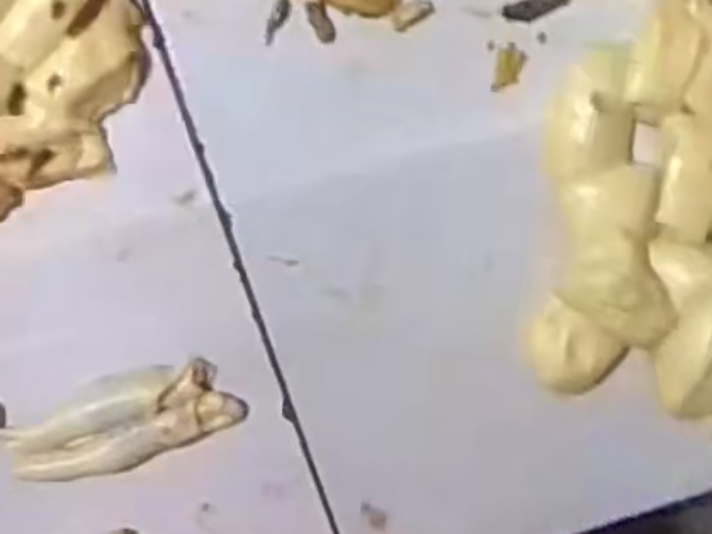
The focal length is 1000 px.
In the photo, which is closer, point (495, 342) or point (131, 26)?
point (131, 26)

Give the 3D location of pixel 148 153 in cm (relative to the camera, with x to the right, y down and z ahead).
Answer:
(-9.9, -5.4, 47.0)

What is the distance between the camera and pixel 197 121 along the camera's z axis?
0.471 m

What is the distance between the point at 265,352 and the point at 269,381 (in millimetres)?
15

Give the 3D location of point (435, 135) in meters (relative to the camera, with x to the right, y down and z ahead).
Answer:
(0.038, -0.063, 0.487)

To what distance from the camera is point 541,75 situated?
1.582 ft

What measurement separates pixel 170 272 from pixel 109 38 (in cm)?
11.7

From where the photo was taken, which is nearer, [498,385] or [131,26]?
[131,26]

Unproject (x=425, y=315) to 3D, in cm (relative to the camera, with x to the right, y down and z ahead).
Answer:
(3.3, 2.3, 50.7)

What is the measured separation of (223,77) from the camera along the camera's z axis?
46.9cm

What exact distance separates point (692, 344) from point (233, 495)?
226mm

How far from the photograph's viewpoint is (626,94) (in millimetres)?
479

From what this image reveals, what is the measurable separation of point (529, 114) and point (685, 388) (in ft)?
0.468

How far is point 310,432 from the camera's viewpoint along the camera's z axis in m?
0.502

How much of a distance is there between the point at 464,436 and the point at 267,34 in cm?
22.0

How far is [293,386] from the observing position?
49.6 cm

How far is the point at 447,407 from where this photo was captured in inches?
20.27

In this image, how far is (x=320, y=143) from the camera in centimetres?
48.1

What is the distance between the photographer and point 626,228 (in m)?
0.472

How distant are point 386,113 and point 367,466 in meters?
0.174
